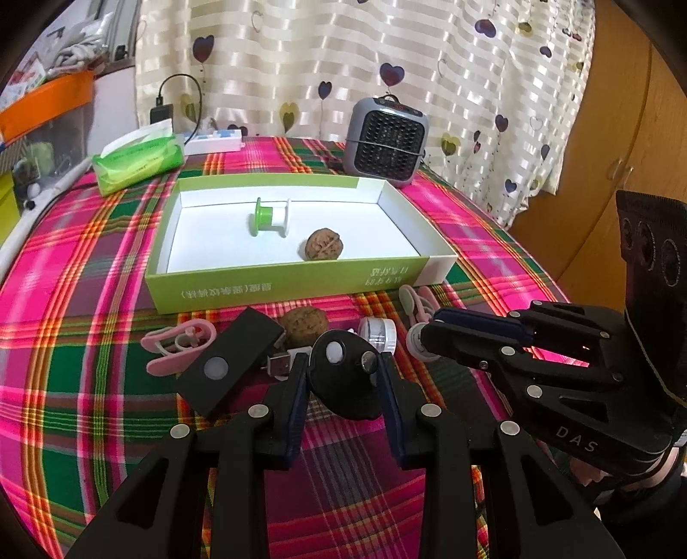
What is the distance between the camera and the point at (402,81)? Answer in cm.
Approximately 48.9cm.
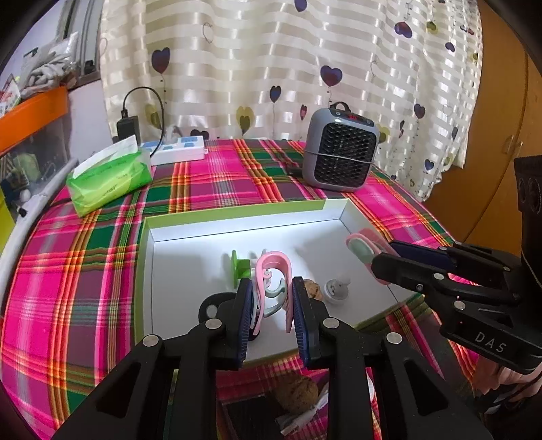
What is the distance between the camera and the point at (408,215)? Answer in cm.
Approximately 33.2cm.
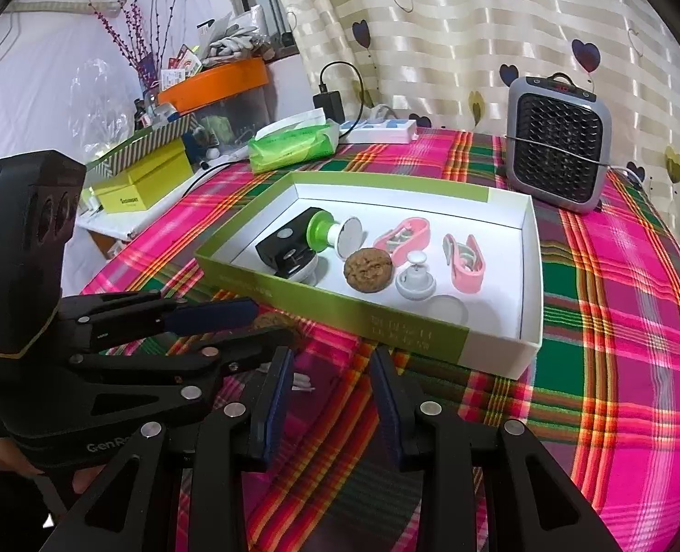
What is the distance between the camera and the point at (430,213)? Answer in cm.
Approximately 24.7cm.
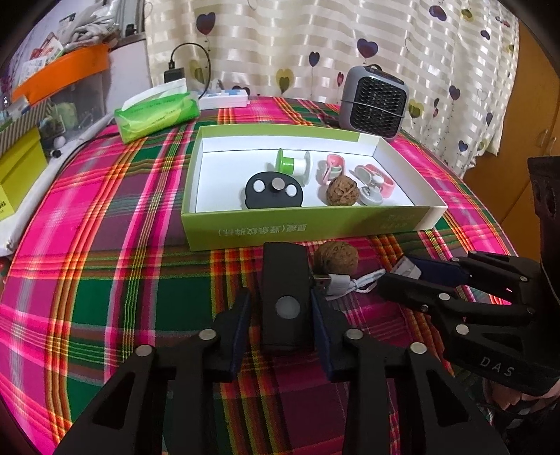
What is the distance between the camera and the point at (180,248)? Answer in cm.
Approximately 14.5cm.
